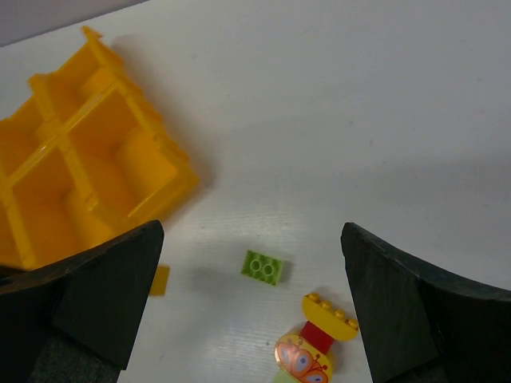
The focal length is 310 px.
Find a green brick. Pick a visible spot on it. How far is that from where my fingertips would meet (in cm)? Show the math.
Where the fingertips would meet: pixel (250, 228), depth: about 14.9 cm
Green brick: pixel (261, 267), depth: about 36.8 cm
Forward = object depth - fingertip depth = 36.8 - 14.9 = 21.9 cm
Right of the fingertips: about 0.5 cm
Down from the fingertips: about 7.3 cm
Total distance = sqrt(forward^2 + right^2 + down^2) = sqrt(21.9^2 + 0.5^2 + 7.3^2) = 23.1 cm
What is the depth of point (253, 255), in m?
0.375
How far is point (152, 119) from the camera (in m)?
0.442
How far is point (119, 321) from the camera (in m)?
0.108
